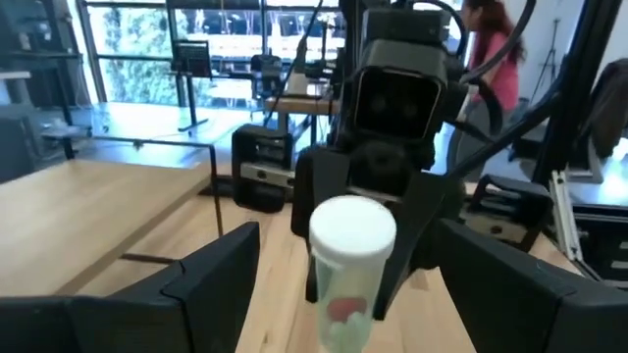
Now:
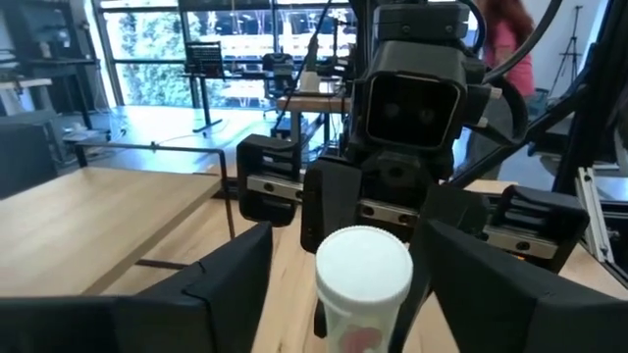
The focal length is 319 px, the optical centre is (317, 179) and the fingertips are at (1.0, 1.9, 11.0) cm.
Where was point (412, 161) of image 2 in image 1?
[397, 150]
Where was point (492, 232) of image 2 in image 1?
[468, 218]
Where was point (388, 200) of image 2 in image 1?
[374, 188]
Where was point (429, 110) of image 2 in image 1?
[412, 104]
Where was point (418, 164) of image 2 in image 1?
[402, 153]
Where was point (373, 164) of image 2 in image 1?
[360, 154]
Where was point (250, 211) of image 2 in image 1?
[243, 198]
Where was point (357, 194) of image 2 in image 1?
[345, 182]
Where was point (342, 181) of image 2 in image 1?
[332, 169]
